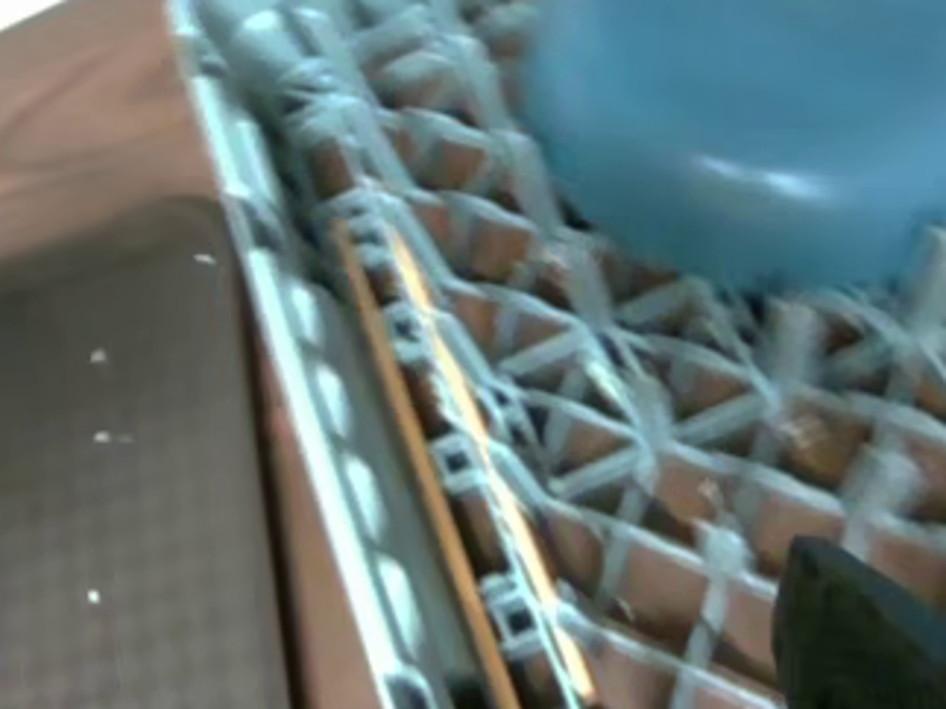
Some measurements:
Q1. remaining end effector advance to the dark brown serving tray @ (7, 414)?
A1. 0.342 meters

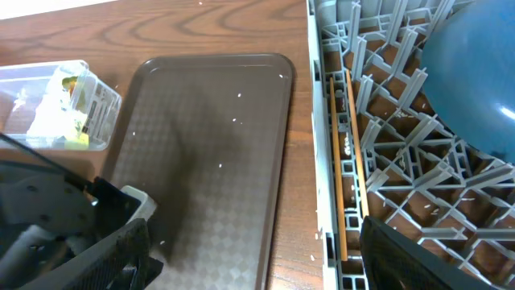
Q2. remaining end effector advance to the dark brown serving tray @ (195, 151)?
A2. 0.296 meters

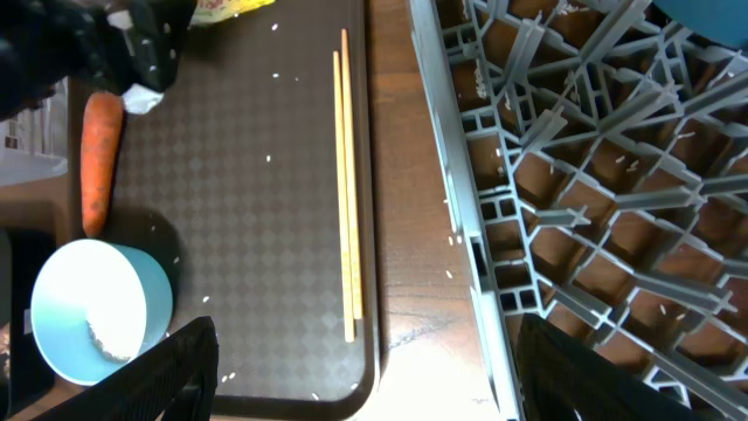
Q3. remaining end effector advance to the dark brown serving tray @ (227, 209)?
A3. 0.235 meters

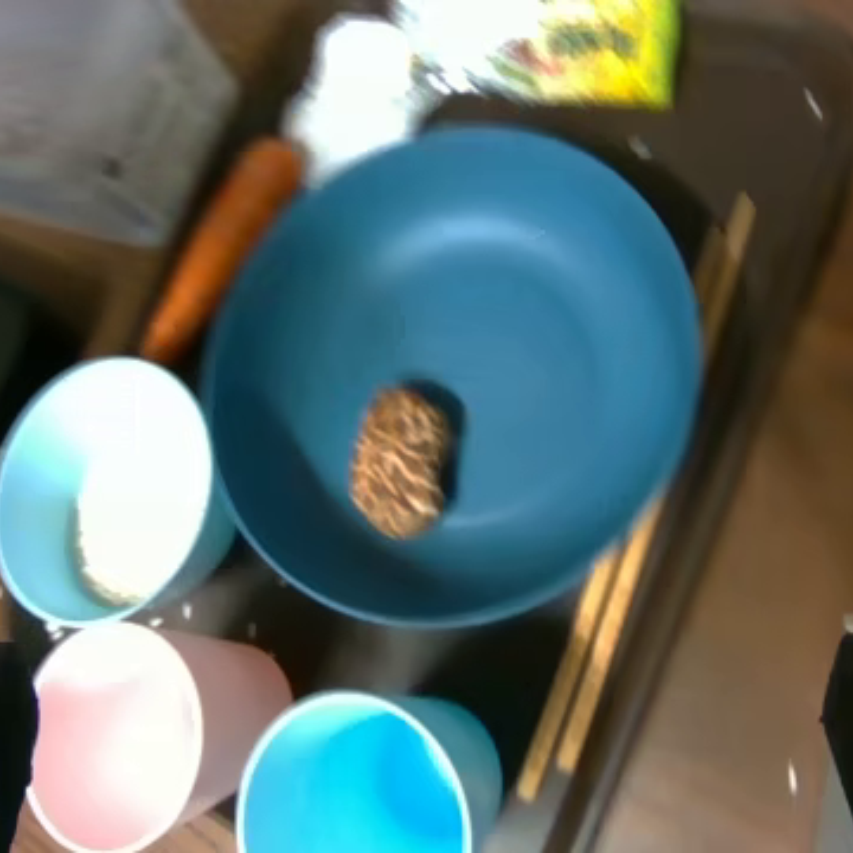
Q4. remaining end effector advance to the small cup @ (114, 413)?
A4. 0.261 meters

